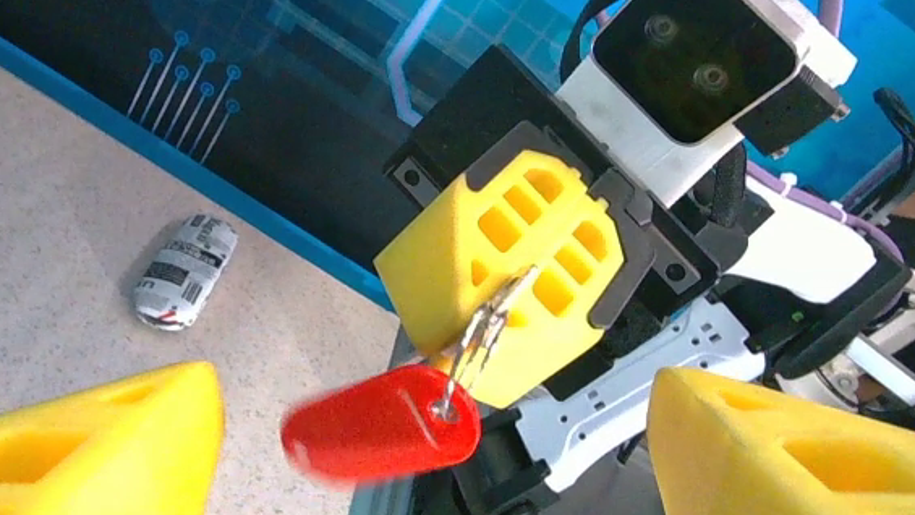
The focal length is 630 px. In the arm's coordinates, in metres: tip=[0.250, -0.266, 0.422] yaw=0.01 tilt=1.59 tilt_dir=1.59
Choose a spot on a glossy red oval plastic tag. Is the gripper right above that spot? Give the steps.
Glossy red oval plastic tag: pixel (384, 423)
Where the gripper would land: below the picture
Offset right in the picture ~ 0.004 m
Offset up in the picture ~ 0.015 m
Picture right, in the arm's axes = (cos(yaw), sin(yaw)) = (cos(0.01), sin(0.01)) = (1.000, 0.010)
Picture up, in the arm's axes = (-sin(yaw), cos(yaw)) = (-0.010, 1.000)
Move = offset right * picture right + offset up * picture up = 0.004 * (1.000, 0.010) + 0.015 * (-0.010, 1.000) = (0.004, 0.015) m
New position = tip + move = (0.250, -0.266) + (0.004, 0.015) = (0.254, -0.251) m
Length of the move = sqrt(0.004**2 + 0.015**2) = 0.016 m
Lined up (within 0.02 m)? 0.016 < 0.02, so yes
